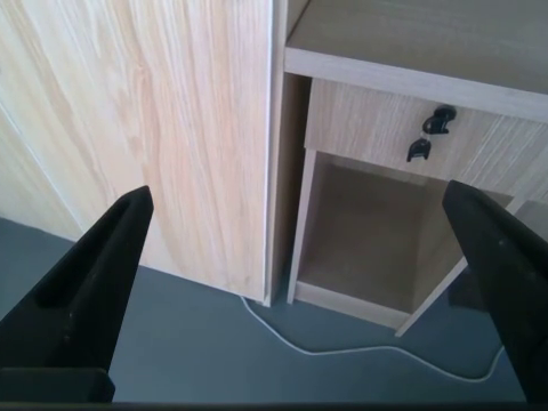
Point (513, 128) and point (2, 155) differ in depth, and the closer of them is point (513, 128).
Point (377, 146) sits 460mm from the camera.
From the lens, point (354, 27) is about 401mm away.
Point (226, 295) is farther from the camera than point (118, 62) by 515mm.
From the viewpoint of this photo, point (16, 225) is 1038mm away.
